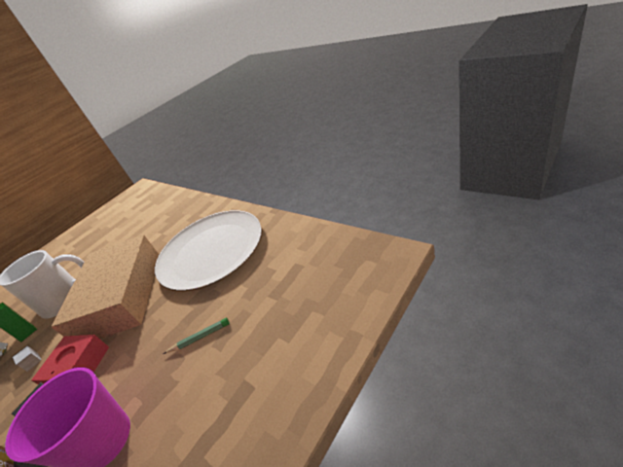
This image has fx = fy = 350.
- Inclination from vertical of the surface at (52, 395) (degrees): 10
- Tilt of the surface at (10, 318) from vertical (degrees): 0
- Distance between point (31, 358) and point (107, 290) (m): 0.147
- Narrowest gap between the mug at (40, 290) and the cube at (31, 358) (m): 0.076
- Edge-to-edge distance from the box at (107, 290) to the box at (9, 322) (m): 0.097
